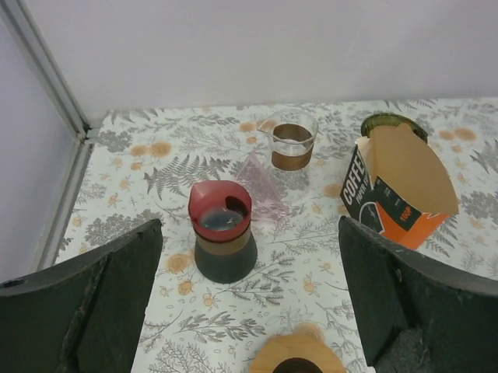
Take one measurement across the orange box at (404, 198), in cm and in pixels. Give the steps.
Real size ≈ 14.7 cm
Opposite edges: (356, 142), (432, 230)
Apparent size = √((432 − 356)² + (230 − 142)²) = 116 px
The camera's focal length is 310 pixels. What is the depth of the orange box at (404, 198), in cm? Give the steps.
Depth = focal length × real size / apparent size = 310 × 14.7 / 116 = 39.3 cm
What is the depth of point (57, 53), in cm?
54.0
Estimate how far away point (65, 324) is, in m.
0.073
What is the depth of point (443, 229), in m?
0.479
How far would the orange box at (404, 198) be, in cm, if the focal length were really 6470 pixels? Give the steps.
Depth = focal length × real size / apparent size = 6470 × 14.7 / 116 = 819.9 cm
